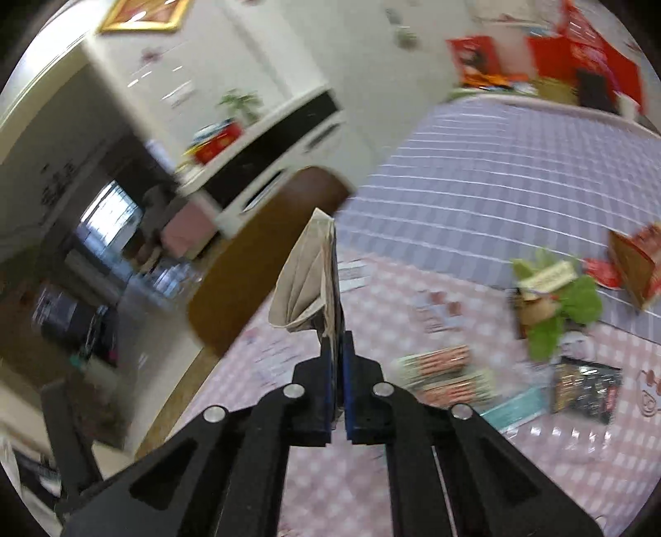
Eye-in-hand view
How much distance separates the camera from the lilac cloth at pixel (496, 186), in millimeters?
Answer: 325 mm
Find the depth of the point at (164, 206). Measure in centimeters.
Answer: 430.3 cm
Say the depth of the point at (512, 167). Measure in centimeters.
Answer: 33.1 cm
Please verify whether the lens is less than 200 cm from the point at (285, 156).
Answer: yes
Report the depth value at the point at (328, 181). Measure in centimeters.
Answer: 51.4 cm
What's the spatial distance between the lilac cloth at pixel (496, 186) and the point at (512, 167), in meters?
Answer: 0.069 m
